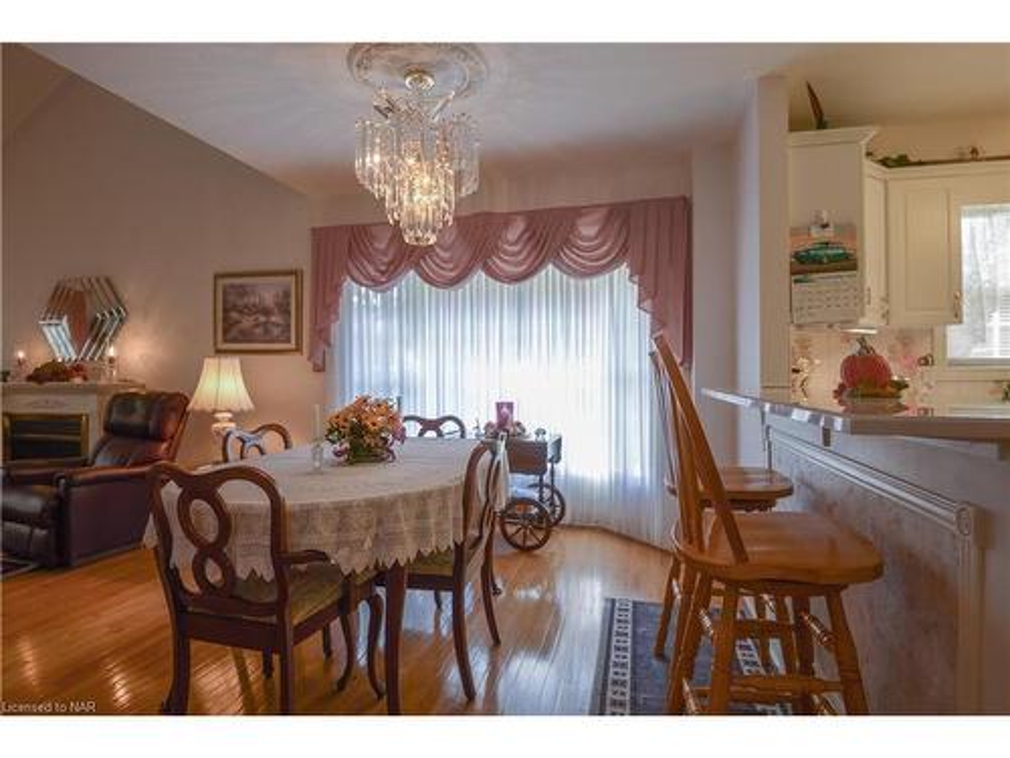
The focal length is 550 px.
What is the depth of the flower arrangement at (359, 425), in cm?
232.6
